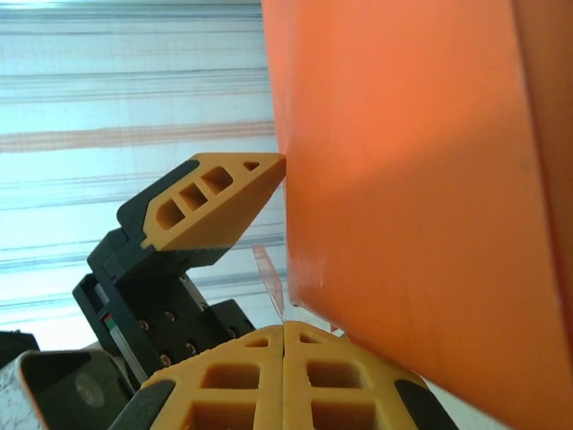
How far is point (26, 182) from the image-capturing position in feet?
2.098

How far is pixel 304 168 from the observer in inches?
4.57

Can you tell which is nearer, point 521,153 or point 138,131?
point 521,153

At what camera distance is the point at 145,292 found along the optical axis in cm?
14.5

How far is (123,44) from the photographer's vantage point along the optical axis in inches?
25.77

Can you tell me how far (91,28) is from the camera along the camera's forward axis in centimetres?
64.3

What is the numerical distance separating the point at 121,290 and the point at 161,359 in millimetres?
31

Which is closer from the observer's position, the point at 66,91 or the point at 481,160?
the point at 481,160

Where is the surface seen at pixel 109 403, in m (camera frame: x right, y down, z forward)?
(-0.049, 0.053, 0.098)

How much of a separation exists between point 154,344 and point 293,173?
0.266ft

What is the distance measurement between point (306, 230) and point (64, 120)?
2.275 feet

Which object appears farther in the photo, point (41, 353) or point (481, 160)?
point (41, 353)

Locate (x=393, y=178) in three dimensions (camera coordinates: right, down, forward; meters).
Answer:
(0.020, -0.006, 0.064)

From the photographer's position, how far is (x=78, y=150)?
2.139ft

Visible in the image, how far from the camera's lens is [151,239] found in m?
0.137

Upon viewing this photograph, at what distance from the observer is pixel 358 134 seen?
76 mm

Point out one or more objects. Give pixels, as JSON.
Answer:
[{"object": "orange paper", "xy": [412, 179]}]

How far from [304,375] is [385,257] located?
0.027 m
